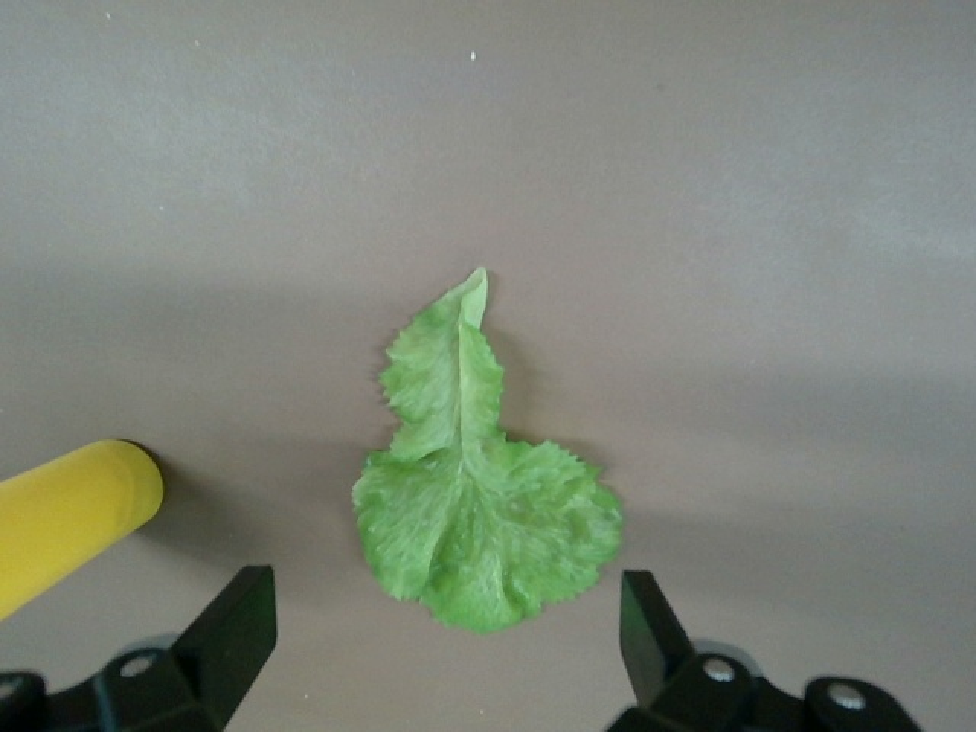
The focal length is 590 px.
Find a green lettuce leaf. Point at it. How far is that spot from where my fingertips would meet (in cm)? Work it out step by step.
Where the fingertips would meet: pixel (453, 583), depth ≈ 16.4 cm
Green lettuce leaf: pixel (485, 526), depth ≈ 27.6 cm
Ahead = object depth - fingertip depth = 27.6 - 16.4 = 11.2 cm
Right of the fingertips ≈ 0.8 cm
Down from the fingertips ≈ 1.4 cm
Straight-line distance = sqrt(ahead^2 + right^2 + down^2) = sqrt(11.2^2 + 0.8^2 + 1.4^2) = 11.3 cm
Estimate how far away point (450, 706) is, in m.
0.31
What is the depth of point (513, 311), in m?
0.27
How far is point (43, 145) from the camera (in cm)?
26.7
